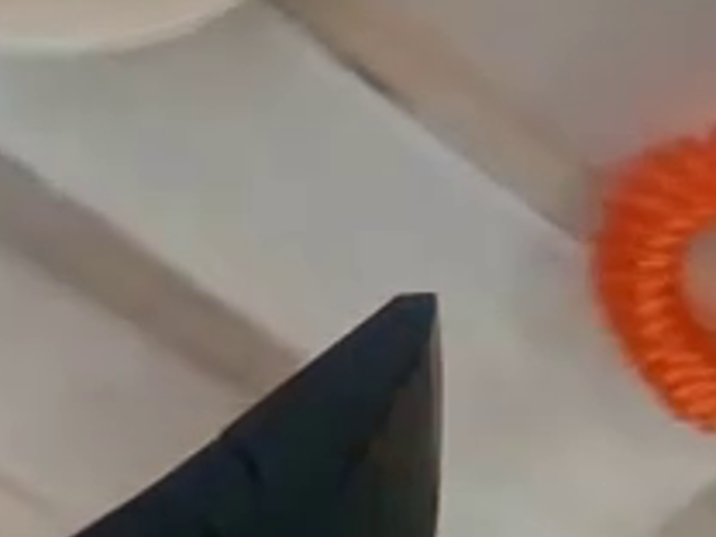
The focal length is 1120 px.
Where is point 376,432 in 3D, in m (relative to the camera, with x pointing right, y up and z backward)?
(0.002, -0.011, -0.077)

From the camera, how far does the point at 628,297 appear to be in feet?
0.42

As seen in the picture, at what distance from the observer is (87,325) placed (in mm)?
152

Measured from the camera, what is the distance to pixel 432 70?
0.12m

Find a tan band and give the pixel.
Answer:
(56,22)

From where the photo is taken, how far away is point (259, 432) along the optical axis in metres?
0.08

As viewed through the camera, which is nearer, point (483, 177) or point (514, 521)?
point (483, 177)

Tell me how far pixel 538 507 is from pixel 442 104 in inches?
2.35

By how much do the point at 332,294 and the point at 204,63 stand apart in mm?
33

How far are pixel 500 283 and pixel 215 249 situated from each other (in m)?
0.04

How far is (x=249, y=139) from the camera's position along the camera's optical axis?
5.22 inches

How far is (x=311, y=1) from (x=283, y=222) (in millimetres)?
28

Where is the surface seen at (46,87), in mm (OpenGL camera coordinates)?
(-36, 21, -135)

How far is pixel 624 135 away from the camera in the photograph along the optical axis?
0.12 metres

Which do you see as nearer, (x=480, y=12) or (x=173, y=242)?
(x=480, y=12)

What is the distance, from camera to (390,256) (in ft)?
0.45

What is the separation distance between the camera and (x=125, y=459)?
0.537 ft

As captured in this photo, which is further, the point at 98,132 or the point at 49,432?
the point at 49,432
